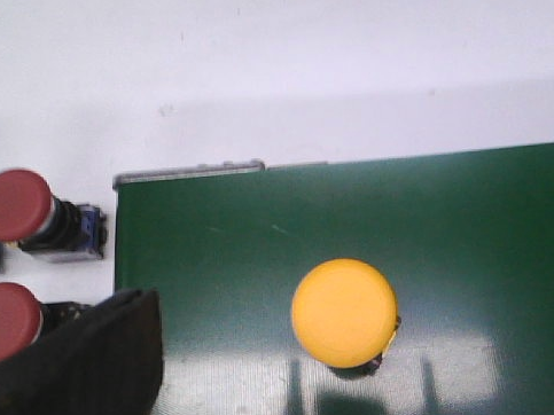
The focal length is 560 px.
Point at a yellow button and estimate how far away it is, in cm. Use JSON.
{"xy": [344, 313], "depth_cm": 18.6}
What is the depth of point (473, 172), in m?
0.29
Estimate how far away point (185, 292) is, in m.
0.27
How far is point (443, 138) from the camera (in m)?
0.37
